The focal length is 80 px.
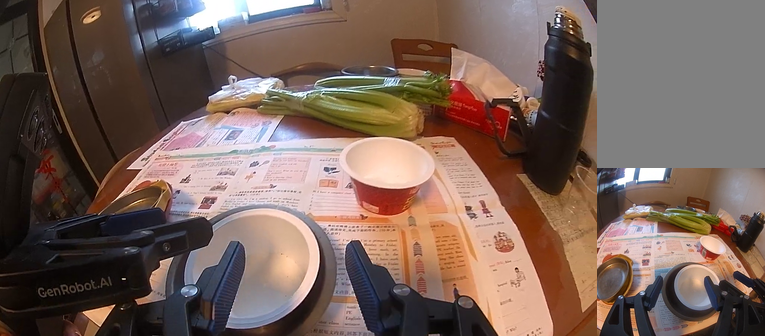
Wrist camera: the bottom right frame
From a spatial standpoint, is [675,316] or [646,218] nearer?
[675,316]

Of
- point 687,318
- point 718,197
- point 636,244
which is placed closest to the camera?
point 687,318

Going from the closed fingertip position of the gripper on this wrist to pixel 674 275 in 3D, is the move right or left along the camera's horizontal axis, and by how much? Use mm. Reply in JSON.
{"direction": "left", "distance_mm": 20}

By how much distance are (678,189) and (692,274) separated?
1395mm

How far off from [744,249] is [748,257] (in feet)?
0.202

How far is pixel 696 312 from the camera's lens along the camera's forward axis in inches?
4.67

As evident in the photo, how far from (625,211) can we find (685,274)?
4.760ft

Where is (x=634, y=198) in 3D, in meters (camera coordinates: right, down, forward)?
(-0.749, -0.873, 0.902)

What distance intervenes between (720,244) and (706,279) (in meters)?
0.239

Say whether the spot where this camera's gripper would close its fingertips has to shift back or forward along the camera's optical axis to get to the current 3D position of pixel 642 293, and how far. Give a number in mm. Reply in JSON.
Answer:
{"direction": "back", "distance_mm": 56}

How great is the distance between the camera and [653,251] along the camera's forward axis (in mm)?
272

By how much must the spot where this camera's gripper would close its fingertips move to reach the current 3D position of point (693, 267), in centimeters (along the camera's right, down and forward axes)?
(2.5, -0.4, 5.9)

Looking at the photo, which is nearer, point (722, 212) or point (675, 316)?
point (675, 316)

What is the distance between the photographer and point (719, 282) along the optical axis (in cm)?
11.7

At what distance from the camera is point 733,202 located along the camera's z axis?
28.18 inches

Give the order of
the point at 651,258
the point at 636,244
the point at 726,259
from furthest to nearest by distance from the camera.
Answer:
the point at 726,259 → the point at 636,244 → the point at 651,258

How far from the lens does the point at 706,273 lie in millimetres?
193

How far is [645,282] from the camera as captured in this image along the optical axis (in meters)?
0.187

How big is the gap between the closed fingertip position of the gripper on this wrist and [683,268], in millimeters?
51

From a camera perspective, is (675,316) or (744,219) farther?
(744,219)

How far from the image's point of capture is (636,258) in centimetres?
23.6

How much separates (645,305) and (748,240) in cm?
53.5

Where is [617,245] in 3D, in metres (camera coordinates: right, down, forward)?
(-0.270, -0.034, 0.259)

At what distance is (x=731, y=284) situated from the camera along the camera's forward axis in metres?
0.101

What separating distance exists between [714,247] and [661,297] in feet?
0.900

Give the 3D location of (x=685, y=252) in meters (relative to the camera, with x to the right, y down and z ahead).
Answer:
(0.018, 0.001, 0.291)

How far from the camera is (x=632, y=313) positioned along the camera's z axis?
0.117m
